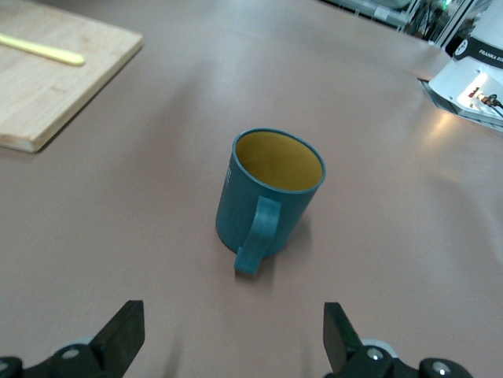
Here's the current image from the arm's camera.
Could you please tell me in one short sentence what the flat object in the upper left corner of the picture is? It is a light wooden board with a thin yellowish object lying on it.
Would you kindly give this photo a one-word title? Tabletop
How much up-down offset separates the cup at pixel (269, 198) from the TCP's approach line in the tool frame? Answer in a sentence. It's 5.3 cm up.
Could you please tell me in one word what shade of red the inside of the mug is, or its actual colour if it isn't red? Yellow
How far forward along the gripper's pointing direction does the cup at pixel (269, 198) sit relative to the gripper's fingertips? Tell me briefly. 6.5 cm or so.
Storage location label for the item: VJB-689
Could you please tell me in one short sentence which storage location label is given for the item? The storage location label is VJB-689.
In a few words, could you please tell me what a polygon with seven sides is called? It's called a heptagon.
Lateral offset, tool tip to the cup at pixel (269, 198)? Tell me briefly. 2.1 cm to the right, approximately.
